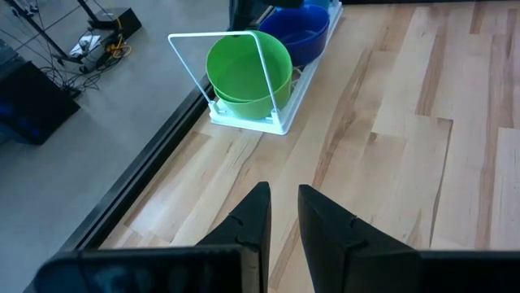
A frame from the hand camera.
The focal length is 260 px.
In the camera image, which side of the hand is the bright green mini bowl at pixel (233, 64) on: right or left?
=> left
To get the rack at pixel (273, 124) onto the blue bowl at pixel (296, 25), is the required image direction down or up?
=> up
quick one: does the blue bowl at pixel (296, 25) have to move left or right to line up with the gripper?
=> left
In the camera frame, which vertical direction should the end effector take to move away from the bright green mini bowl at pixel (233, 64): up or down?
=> down
